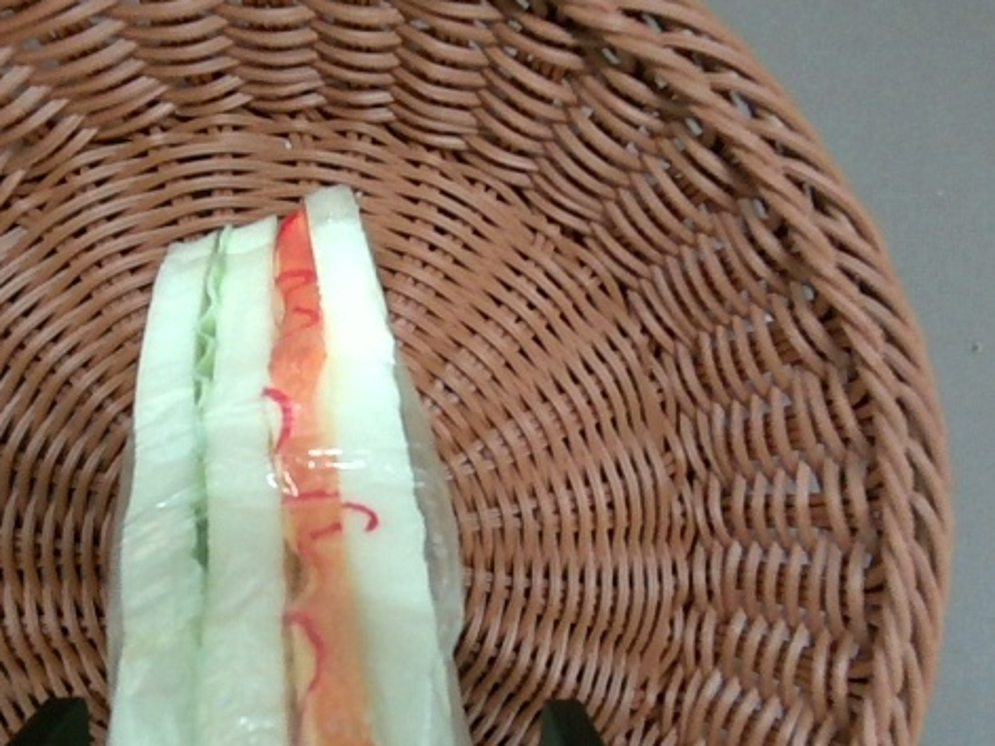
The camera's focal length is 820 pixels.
1. Which image direction, right or left, takes a centred tool away from the sandwich @ x=282, y=616?
Right.
2. To bring the sandwich @ x=282, y=616 to the middle of the view, should the viewport pan left or right?
Left.
